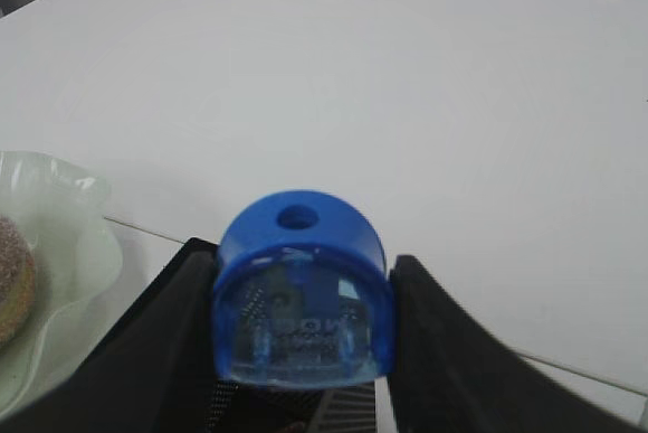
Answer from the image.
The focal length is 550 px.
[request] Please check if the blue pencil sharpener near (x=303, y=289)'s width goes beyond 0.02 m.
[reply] Yes
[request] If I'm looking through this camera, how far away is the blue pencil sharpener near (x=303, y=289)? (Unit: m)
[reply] 0.100 m from the camera.
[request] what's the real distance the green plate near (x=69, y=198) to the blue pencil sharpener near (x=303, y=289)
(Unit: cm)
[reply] Best guess: 28.4 cm.
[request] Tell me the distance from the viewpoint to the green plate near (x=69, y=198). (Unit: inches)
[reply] Estimated at 13.5 in.
